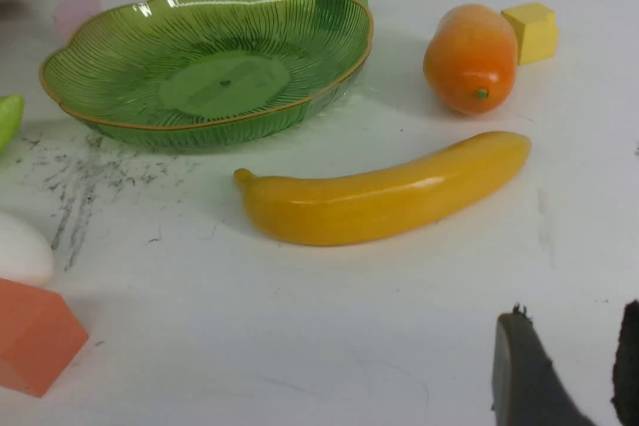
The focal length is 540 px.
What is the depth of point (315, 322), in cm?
26.6
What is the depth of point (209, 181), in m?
0.354
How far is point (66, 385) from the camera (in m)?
0.248
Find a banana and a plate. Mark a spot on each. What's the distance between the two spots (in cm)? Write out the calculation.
Banana: pixel (383, 191), depth ≈ 28.6 cm
Plate: pixel (152, 71), depth ≈ 45.7 cm
Offset across the image ≈ 22.0 cm
Depth offset = 45.7 - 28.6 = 17.1 cm
Straight-line distance = sqrt(offset across the image^2 + depth offset^2) = sqrt(22.0^2 + 17.1^2) = 27.9 cm
